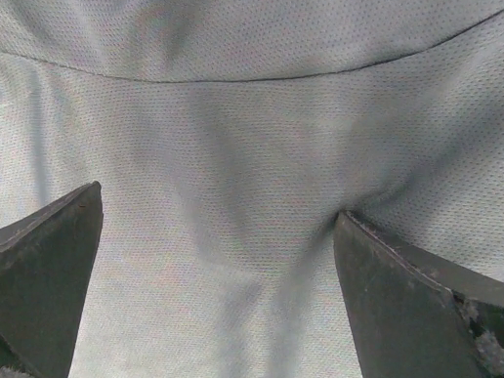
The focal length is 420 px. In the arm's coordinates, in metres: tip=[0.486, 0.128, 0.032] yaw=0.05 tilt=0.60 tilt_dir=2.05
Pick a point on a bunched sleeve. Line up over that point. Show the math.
Bunched sleeve: pixel (244, 1)
Going straight down, the gripper lands at: (221, 202)
Error right in the image ≈ 0.008 m
Error up in the image ≈ 0.071 m
Image right, in the arm's axes = (cos(yaw), sin(yaw)) = (cos(0.05), sin(0.05)) = (0.999, 0.050)
Image up, in the arm's axes = (-sin(yaw), cos(yaw)) = (-0.050, 0.999)
Move = error right * image right + error up * image up = 0.008 * (0.999, 0.050) + 0.071 * (-0.050, 0.999) = (0.004, 0.071) m
Target = tip + move = (0.486, 0.128) + (0.004, 0.071) = (0.490, 0.199) m
Length of the move = sqrt(0.004^2 + 0.071^2) = 0.071 m
Already lined up (within 0.02 m)? 0.071 >= 0.02, so no
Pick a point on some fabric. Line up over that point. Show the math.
Fabric: pixel (215, 157)
Going straight down, the gripper lands at: (221, 202)
Error right in the image ≈ -0.003 m
Error up in the image ≈ 0.018 m
Image right, in the arm's axes = (cos(yaw), sin(yaw)) = (cos(0.05), sin(0.05)) = (0.999, 0.050)
Image up, in the arm's axes = (-sin(yaw), cos(yaw)) = (-0.050, 0.999)
Move = error right * image right + error up * image up = -0.003 * (0.999, 0.050) + 0.018 * (-0.050, 0.999) = (-0.004, 0.018) m
Target = tip + move = (0.486, 0.128) + (-0.004, 0.018) = (0.482, 0.146) m
Length of the move = sqrt((-0.004)^2 + 0.018^2) = 0.018 m
Already lined up (within 0.02 m)? 0.018 < 0.02, so yes
